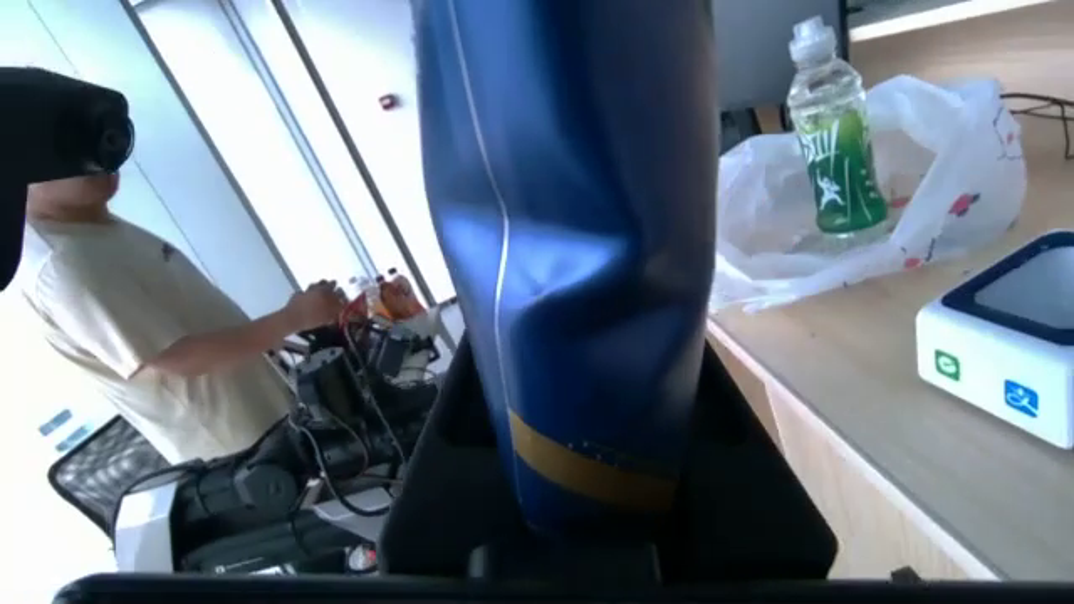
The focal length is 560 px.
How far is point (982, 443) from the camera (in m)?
0.35
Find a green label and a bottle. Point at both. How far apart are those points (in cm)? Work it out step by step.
Green label: pixel (836, 148), depth ≈ 61.9 cm
Bottle: pixel (826, 99), depth ≈ 59.7 cm
Gap across the image ≈ 5.2 cm
Depth gap = 61.9 - 59.7 = 2.2 cm
Total distance = √(gap across the image² + depth gap²) = √(5.2² + 2.2²) = 5.6 cm
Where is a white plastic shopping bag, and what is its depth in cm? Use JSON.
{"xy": [937, 232], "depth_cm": 52.1}
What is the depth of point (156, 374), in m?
1.21
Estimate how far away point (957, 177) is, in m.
0.52
